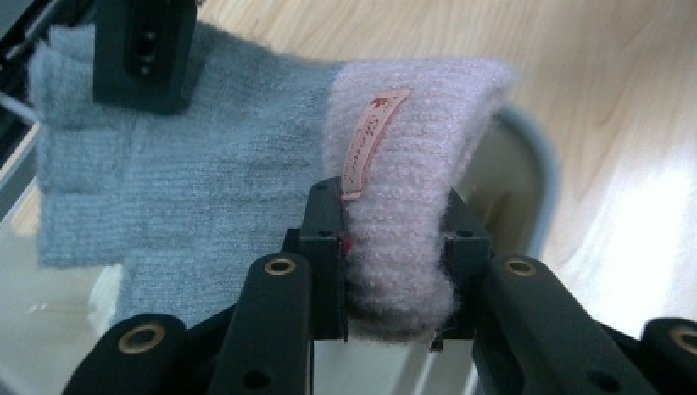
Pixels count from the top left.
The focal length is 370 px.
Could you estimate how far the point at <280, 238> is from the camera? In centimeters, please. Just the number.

13.3

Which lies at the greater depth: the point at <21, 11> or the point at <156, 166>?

point at <21, 11>

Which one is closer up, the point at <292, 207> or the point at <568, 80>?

point at <292, 207>

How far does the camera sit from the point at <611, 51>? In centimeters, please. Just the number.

23.1

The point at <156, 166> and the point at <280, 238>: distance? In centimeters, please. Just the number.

5.0

